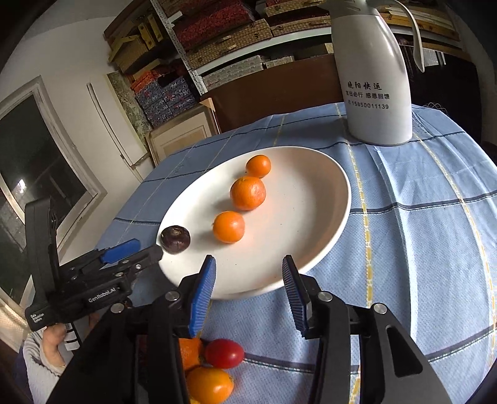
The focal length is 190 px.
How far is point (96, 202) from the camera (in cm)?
101.7
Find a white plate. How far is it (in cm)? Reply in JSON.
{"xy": [301, 219], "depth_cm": 21.5}
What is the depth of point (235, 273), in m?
0.194
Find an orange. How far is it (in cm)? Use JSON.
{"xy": [247, 192], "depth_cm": 23.5}
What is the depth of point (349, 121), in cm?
30.7
